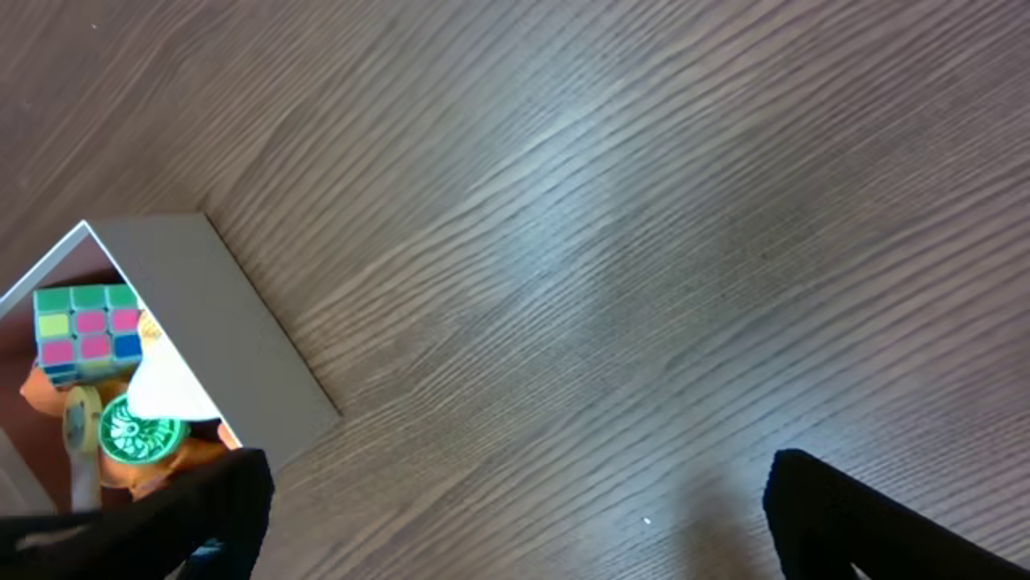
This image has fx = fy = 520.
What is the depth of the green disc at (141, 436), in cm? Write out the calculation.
Physical size ≈ 5.3 cm
Edges: (100, 417), (172, 452)
Size in the image = sqrt((172 - 100)^2 + (452 - 417)^2) = 80 px
Depth = focal length * physical size / size in the image = 520 * 5.3 / 80 = 34.5 cm
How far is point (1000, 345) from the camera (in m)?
0.29
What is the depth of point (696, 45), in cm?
30.0
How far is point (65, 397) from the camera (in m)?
0.38
